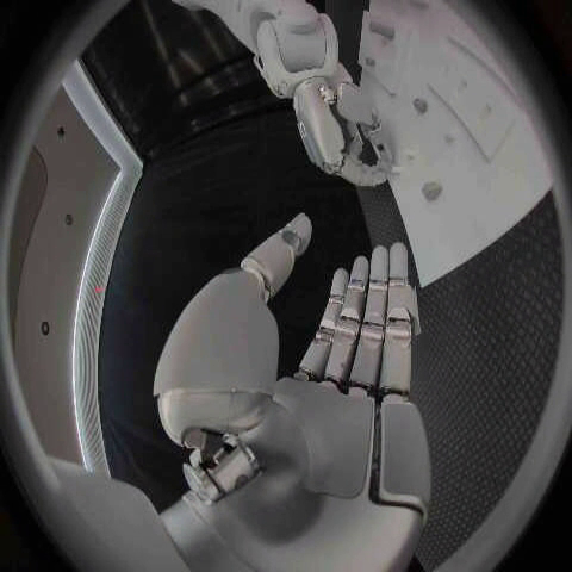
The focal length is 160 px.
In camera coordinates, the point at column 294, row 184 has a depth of 34 inches.
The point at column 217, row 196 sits 35 inches from the camera.
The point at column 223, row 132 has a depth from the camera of 45 inches.
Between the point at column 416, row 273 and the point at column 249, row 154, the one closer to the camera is the point at column 416, row 273.
